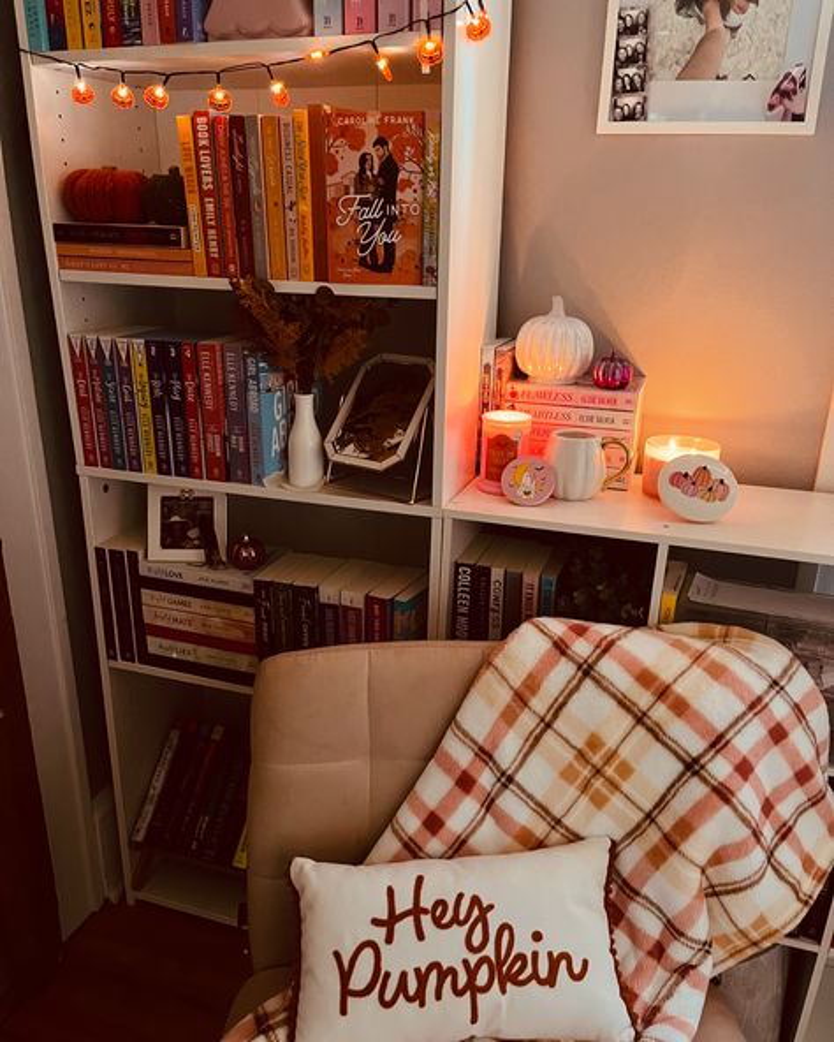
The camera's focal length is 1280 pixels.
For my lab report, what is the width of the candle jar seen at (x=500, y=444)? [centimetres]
5.7
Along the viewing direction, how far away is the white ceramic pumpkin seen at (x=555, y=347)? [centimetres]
167.0
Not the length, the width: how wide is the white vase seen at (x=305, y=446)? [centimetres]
4.7
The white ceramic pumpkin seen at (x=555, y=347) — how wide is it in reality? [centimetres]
10.0
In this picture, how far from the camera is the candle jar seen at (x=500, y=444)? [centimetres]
166.0
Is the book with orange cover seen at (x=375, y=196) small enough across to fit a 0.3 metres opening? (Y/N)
Y
